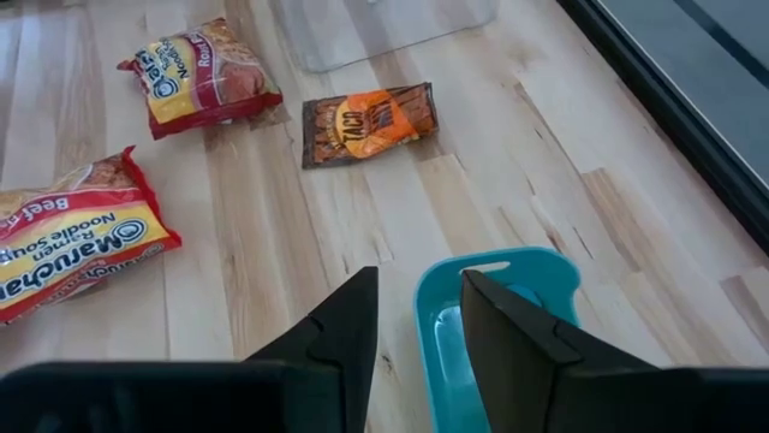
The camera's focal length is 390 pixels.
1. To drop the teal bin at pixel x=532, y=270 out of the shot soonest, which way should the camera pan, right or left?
Left.
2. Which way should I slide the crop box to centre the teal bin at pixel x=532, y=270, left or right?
Right.
